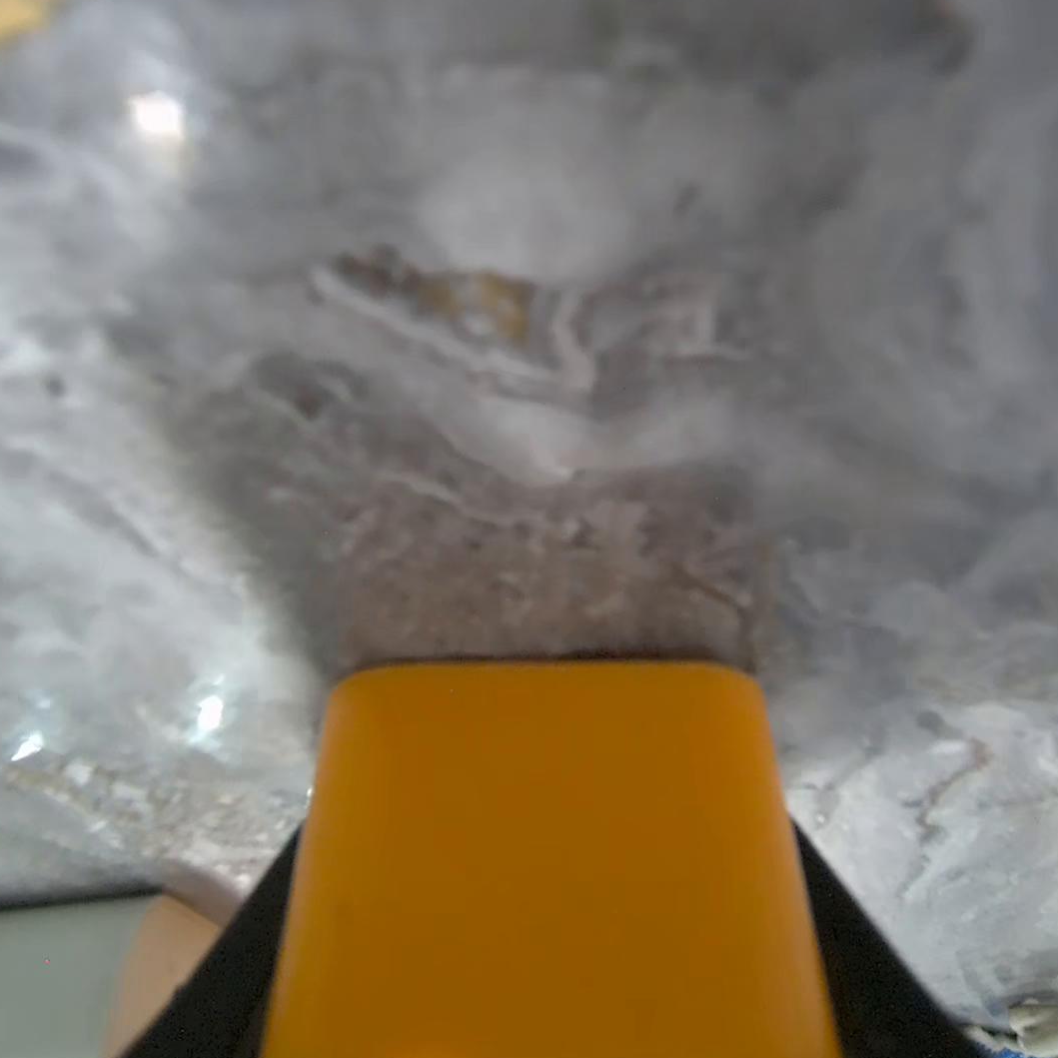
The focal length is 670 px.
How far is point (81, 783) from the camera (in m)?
0.086
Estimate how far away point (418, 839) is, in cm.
6.2
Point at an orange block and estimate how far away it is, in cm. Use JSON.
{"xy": [551, 903], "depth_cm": 5.9}
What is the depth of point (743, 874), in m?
0.062
